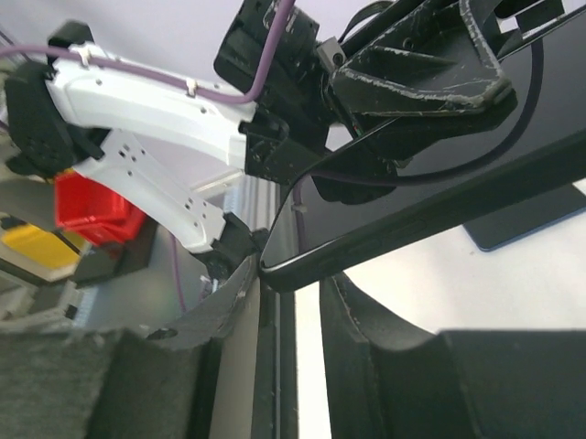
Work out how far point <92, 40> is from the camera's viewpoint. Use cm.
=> around 32.4 centimeters
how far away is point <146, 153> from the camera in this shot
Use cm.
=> around 42.9 centimeters
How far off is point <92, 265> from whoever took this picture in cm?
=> around 83.2 centimeters
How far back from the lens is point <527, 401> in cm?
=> around 3.0 centimeters
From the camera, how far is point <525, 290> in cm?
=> around 43.6 centimeters
